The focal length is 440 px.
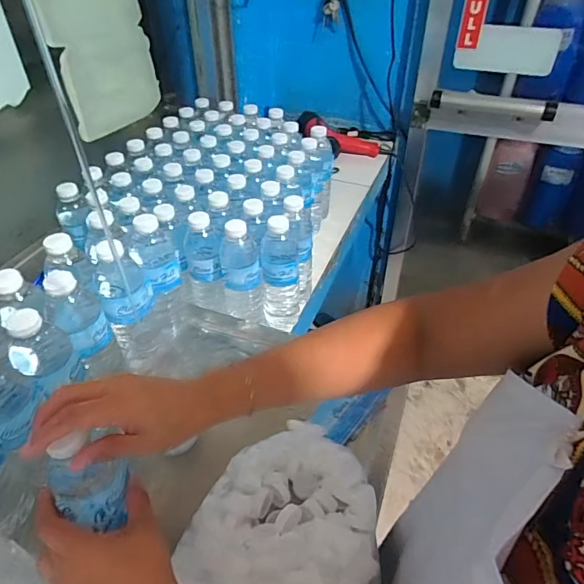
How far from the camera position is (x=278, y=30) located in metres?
1.162

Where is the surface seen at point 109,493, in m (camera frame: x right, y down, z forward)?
(-0.161, 0.178, 0.388)

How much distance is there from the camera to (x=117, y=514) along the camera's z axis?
38.8 centimetres

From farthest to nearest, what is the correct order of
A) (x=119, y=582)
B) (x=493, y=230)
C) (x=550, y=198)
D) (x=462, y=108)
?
(x=493, y=230) → (x=550, y=198) → (x=462, y=108) → (x=119, y=582)

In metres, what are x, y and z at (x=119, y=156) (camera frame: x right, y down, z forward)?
(-0.315, -0.249, 0.803)

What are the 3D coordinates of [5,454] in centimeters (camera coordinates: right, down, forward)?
(-29.1, 16.5, 44.5)

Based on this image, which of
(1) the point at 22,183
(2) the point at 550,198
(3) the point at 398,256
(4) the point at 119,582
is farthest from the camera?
(2) the point at 550,198

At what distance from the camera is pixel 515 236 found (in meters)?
2.260

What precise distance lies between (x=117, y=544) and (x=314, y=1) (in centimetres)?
123.5

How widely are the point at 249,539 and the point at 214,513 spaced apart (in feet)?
0.147

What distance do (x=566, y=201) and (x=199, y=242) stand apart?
201.6 cm

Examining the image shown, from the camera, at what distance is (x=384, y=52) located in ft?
3.985

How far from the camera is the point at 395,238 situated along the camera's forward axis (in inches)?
59.42

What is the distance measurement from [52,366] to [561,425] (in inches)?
18.78

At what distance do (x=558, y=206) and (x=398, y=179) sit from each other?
119.7 cm

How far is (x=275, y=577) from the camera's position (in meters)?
0.413

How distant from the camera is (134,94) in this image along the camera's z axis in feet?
2.783

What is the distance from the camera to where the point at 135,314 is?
1.913ft

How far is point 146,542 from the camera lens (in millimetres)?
374

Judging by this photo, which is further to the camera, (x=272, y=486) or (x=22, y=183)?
(x=22, y=183)

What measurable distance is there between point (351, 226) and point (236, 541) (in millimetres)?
727

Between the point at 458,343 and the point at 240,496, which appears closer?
the point at 458,343

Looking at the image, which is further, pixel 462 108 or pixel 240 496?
pixel 462 108
